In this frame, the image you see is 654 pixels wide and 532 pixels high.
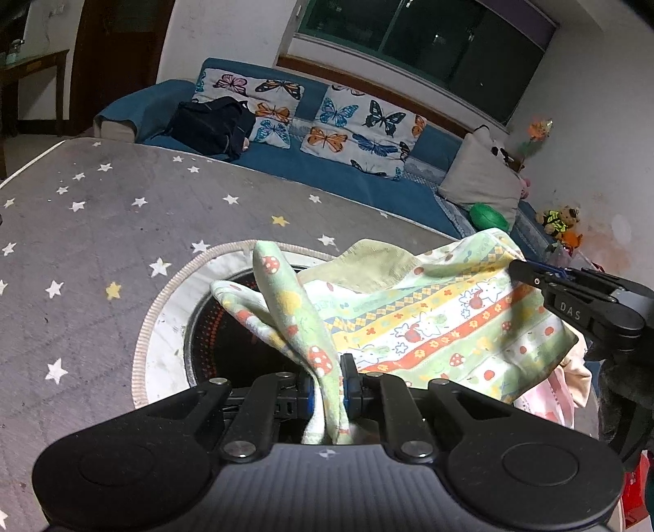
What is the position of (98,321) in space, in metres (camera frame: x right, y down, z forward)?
(-0.217, 0.031, 0.223)

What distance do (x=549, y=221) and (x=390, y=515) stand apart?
2145mm

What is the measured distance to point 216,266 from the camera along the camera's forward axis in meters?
0.329

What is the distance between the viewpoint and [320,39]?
5.770ft

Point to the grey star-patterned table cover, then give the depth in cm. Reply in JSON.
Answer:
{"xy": [102, 228], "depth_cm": 29.6}

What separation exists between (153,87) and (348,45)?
5.231ft

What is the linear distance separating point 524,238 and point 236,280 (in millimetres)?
1952

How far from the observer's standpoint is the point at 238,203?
0.424 metres

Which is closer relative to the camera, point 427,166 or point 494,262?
point 494,262

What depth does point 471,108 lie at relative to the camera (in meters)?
2.045

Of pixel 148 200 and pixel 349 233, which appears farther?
pixel 349 233

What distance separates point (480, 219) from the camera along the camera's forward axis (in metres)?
1.546

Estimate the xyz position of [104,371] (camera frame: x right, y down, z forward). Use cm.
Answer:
(-19.0, 7.1, 19.7)

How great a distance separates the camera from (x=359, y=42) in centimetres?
185.0

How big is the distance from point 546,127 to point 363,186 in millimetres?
1492

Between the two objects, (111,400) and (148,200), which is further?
(148,200)

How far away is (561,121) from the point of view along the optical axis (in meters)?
1.545

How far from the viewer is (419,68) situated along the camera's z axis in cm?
197.5
